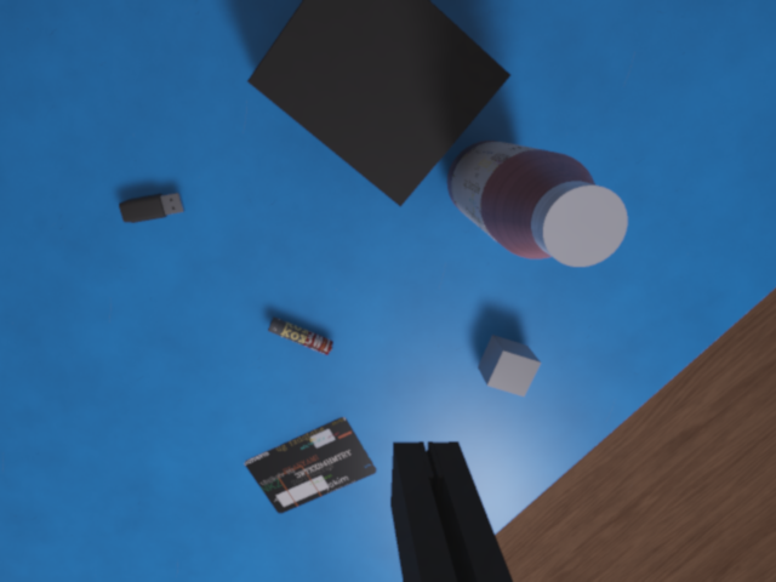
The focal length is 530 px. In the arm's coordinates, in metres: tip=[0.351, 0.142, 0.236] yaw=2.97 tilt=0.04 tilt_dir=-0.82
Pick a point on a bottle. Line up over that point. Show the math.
Bottle: at (537, 203)
Where the gripper would land: (378, 269)
Offset right in the image: about 0.052 m
Offset up in the image: about 0.064 m
Image right, in the arm's axes = (cos(yaw), sin(yaw)) = (cos(2.97), sin(2.97)) = (-0.985, 0.171)
Image up, in the arm's axes = (-sin(yaw), cos(yaw)) = (-0.171, -0.985)
Move = offset right * image right + offset up * image up = 0.052 * (-0.985, 0.171) + 0.064 * (-0.171, -0.985) = (-0.062, -0.054) m
New position = tip + move = (0.351, 0.142) + (-0.062, -0.054) = (0.289, 0.088) m
Length of the move = sqrt((-0.062)^2 + (-0.054)^2) = 0.082 m
Lined up to begin with (within 0.02 m)? 0.082 >= 0.02, so no
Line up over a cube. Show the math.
Cube: at (508, 365)
Where the gripper would land: (378, 269)
Offset right in the image: about 0.083 m
Offset up in the image: about -0.056 m
Image right, in the arm's axes = (cos(yaw), sin(yaw)) = (cos(2.97), sin(2.97)) = (-0.985, 0.171)
Image up, in the arm's axes = (-sin(yaw), cos(yaw)) = (-0.171, -0.985)
Move = offset right * image right + offset up * image up = 0.083 * (-0.985, 0.171) + (-0.056) * (-0.171, -0.985) = (-0.072, 0.069) m
New position = tip + move = (0.351, 0.142) + (-0.072, 0.069) = (0.279, 0.211) m
Length of the move = sqrt((-0.072)^2 + 0.069^2) = 0.100 m
Lined up to begin with (within 0.02 m)? 0.100 >= 0.02, so no
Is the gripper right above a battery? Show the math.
Battery: at (301, 336)
Where the gripper would land: (378, 269)
Offset right in the image: about -0.050 m
Offset up in the image: about -0.044 m
Image right, in the arm's axes = (cos(yaw), sin(yaw)) = (cos(2.97), sin(2.97)) = (-0.985, 0.171)
Image up, in the arm's axes = (-sin(yaw), cos(yaw)) = (-0.171, -0.985)
Move = offset right * image right + offset up * image up = -0.050 * (-0.985, 0.171) + (-0.044) * (-0.171, -0.985) = (0.057, 0.035) m
New position = tip + move = (0.351, 0.142) + (0.057, 0.035) = (0.408, 0.177) m
Length of the move = sqrt(0.057^2 + 0.035^2) = 0.067 m
Lined up (within 0.02 m)? 0.067 >= 0.02, so no
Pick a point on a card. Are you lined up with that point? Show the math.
Card: at (311, 466)
Where the gripper would land: (378, 269)
Offset right in the image: about -0.047 m
Offset up in the image: about -0.153 m
Image right, in the arm's axes = (cos(yaw), sin(yaw)) = (cos(2.97), sin(2.97)) = (-0.985, 0.171)
Image up, in the arm's axes = (-sin(yaw), cos(yaw)) = (-0.171, -0.985)
Move = offset right * image right + offset up * image up = -0.047 * (-0.985, 0.171) + (-0.153) * (-0.171, -0.985) = (0.072, 0.143) m
New position = tip + move = (0.351, 0.142) + (0.072, 0.143) = (0.423, 0.285) m
Length of the move = sqrt(0.072^2 + 0.143^2) = 0.160 m
Lined up (within 0.02 m)? 0.160 >= 0.02, so no
